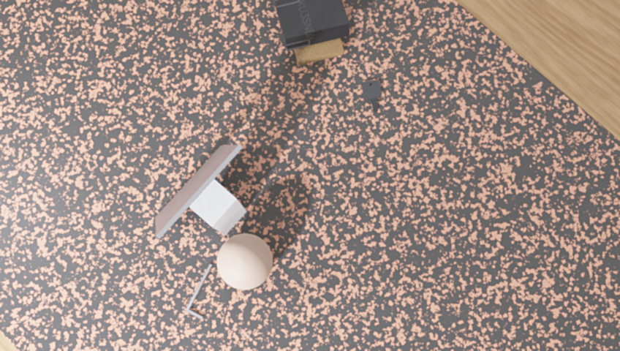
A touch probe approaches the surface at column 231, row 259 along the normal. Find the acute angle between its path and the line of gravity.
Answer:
23 deg
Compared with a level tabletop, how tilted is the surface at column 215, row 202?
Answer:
0 deg
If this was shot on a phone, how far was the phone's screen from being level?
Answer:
10 deg
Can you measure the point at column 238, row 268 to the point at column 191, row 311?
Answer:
10.2 centimeters
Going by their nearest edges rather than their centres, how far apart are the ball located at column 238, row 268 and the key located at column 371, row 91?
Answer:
22.3 centimeters
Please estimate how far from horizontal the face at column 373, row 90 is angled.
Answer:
0 deg
